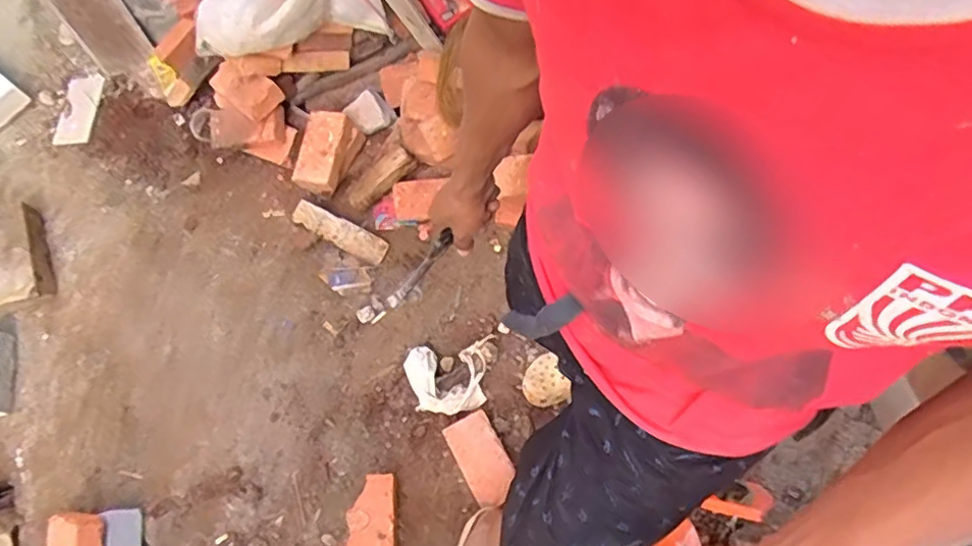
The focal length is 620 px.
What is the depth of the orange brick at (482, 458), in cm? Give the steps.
Edge pixels: (461, 418), (503, 502)
True size ≈ 19.7 cm
Size in pixels = √((503 - 461)² + (502 - 418)²) = 94 px
Distance = focal length · true size / size in pixels = 620 · 19.7 / 94 = 129.9 cm
